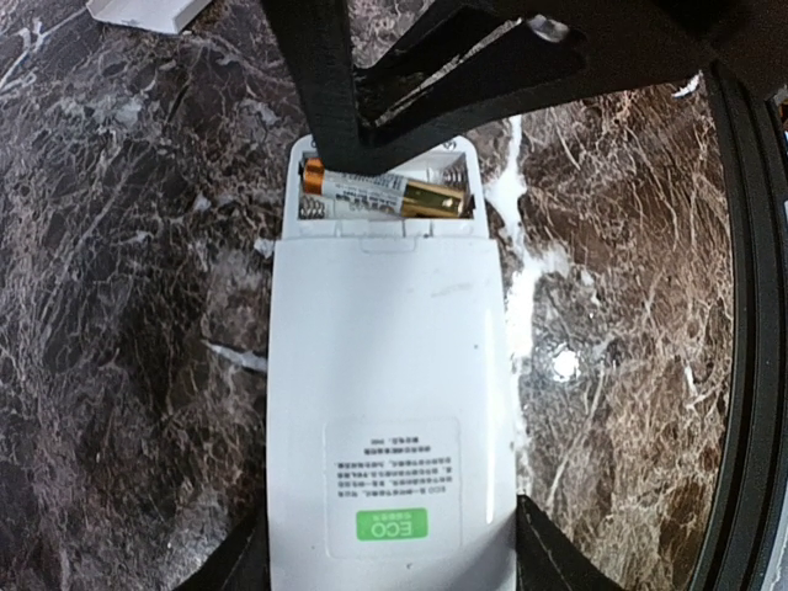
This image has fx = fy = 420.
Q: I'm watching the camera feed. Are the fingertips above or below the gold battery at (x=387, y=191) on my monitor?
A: Below.
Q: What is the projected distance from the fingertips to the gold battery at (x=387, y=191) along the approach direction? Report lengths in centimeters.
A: 4.5 cm.
